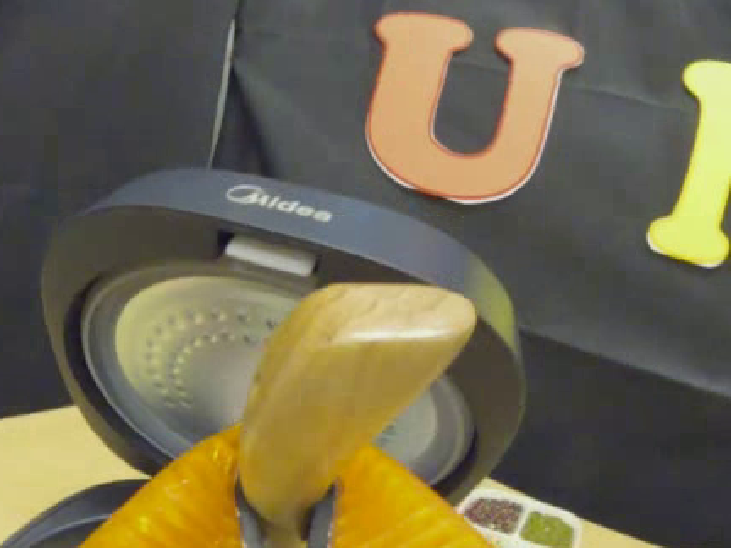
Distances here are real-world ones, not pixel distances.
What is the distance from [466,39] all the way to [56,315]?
71.2cm

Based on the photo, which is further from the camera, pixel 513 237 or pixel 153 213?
pixel 513 237

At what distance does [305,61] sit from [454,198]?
37.0 cm

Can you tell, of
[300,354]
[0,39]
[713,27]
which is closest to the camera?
[300,354]

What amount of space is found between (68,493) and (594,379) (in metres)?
0.71

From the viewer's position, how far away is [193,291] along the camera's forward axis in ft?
0.75

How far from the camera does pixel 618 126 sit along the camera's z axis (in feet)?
2.22

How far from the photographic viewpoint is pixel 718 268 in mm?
635

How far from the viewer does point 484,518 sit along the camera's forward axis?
0.57 metres

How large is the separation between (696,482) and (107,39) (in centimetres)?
125.4

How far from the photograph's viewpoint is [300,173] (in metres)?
0.87

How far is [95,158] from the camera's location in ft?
2.65

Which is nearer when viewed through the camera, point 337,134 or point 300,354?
point 300,354

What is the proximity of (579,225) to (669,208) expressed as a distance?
0.444 feet

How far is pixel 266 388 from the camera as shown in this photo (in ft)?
0.32

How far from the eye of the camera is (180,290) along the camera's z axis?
0.23m

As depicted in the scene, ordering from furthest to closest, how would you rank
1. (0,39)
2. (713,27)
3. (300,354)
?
(0,39) > (713,27) > (300,354)

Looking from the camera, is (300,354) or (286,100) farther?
(286,100)

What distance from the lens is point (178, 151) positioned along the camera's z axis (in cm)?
93.6

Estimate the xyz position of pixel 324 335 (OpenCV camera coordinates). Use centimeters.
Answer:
(-0.7, 1.2, 9.1)

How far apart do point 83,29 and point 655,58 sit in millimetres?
936

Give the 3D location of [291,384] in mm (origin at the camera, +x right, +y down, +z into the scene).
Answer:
(-12, 22, 94)

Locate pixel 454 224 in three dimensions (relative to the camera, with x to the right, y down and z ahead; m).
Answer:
(0.132, -0.080, 0.793)
